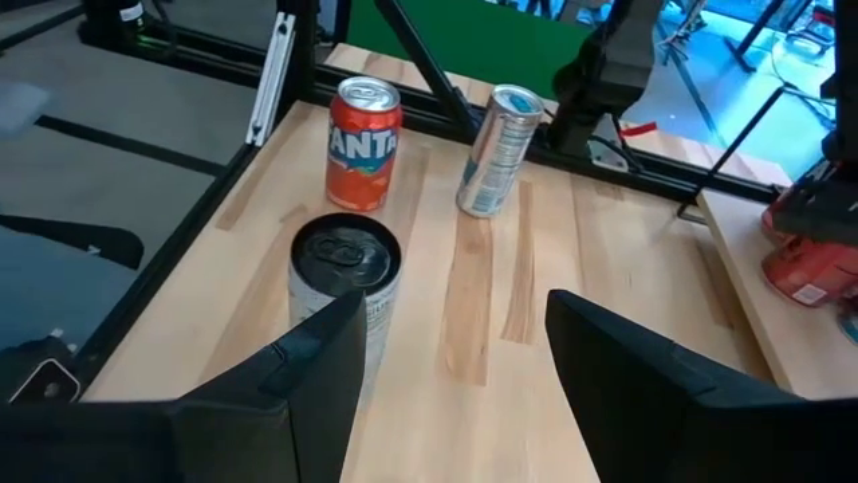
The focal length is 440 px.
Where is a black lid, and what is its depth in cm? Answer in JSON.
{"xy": [346, 255], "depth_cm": 21.5}
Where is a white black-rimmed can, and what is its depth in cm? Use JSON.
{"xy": [514, 109], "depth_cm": 39.4}
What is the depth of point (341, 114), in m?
0.371
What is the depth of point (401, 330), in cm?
36.8
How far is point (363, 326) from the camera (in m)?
0.100
